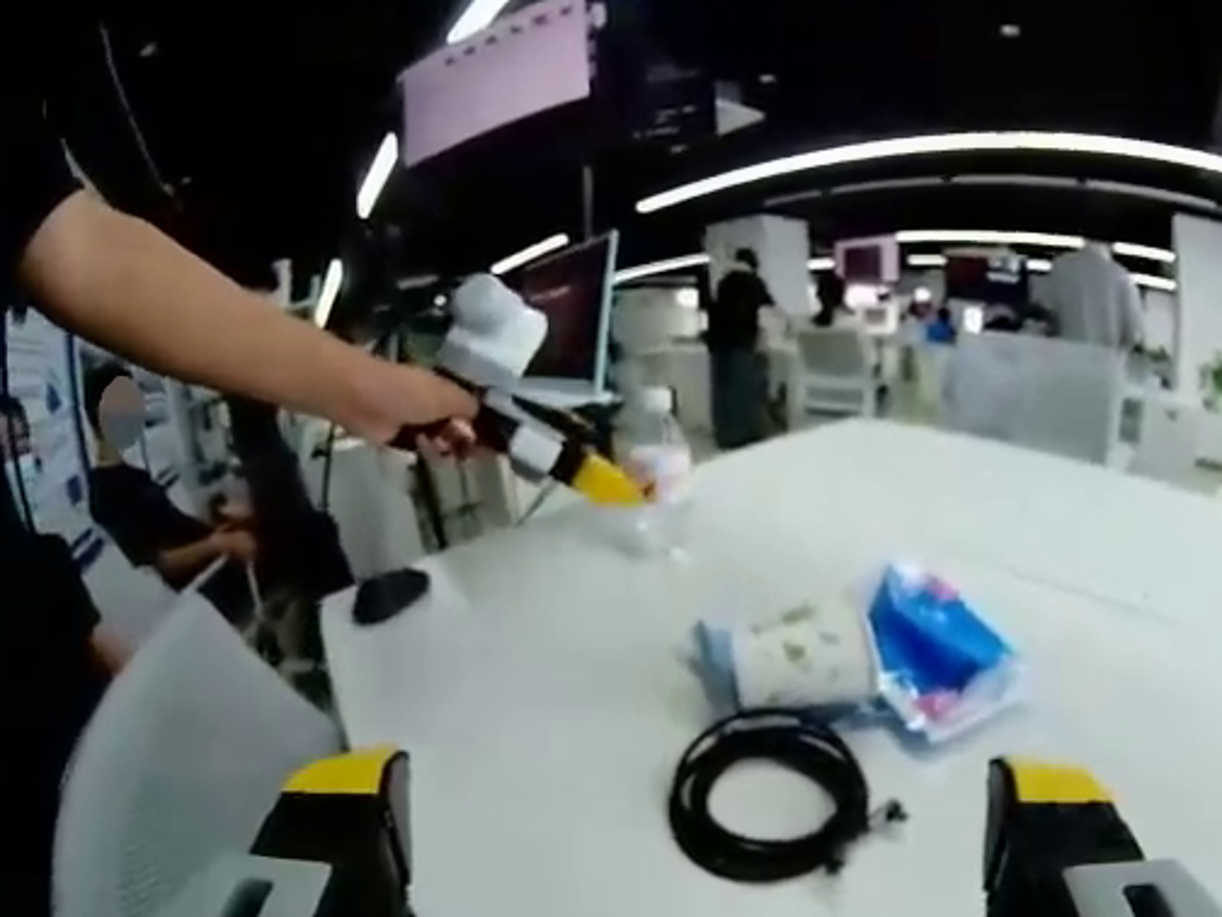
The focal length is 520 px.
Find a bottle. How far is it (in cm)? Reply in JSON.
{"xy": [658, 459], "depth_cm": 51.0}
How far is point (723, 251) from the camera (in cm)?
513.0
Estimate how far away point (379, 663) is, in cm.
39.3
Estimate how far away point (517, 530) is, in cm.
66.3
